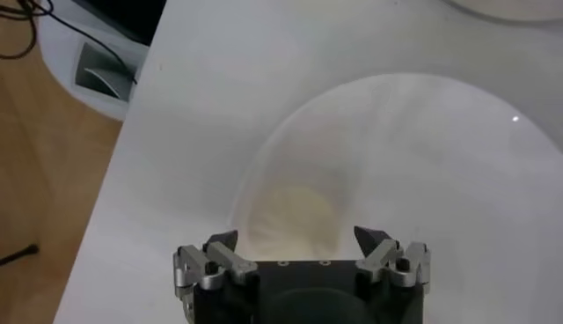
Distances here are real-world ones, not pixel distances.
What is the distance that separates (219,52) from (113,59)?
747 mm

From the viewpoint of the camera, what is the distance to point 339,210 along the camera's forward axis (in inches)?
10.40

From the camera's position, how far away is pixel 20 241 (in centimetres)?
102.0

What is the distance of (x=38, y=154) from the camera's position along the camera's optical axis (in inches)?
41.09

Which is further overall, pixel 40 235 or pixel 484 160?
pixel 40 235

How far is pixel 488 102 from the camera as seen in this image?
252mm

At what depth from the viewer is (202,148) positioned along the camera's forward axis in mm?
277

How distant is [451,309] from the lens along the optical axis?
0.26 meters

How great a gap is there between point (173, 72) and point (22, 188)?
113.6 cm

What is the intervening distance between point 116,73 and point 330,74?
2.725 feet

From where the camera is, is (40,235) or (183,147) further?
(40,235)

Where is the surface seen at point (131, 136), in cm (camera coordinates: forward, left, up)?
(28.0, 14.8, 2.9)

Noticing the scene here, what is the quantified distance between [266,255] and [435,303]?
158 millimetres

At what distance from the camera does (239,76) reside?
28.2 cm

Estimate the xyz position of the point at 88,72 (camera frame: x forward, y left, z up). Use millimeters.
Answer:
(843, 574, 277)

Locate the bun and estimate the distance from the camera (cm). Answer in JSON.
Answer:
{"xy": [297, 210], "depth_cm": 26.0}

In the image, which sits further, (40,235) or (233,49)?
(40,235)

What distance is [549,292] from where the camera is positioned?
25.4 cm
